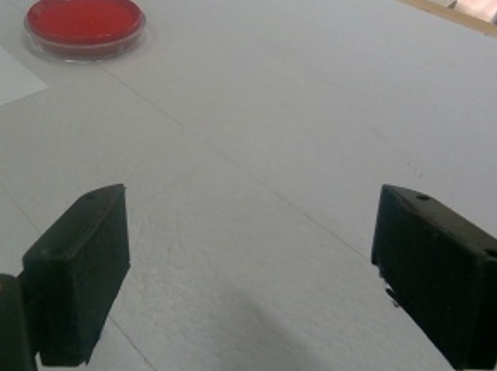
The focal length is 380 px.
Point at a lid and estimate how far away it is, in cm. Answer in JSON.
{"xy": [78, 18], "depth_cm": 25.4}
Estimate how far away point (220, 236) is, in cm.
16.0
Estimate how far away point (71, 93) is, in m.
0.22
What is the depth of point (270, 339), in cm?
13.2
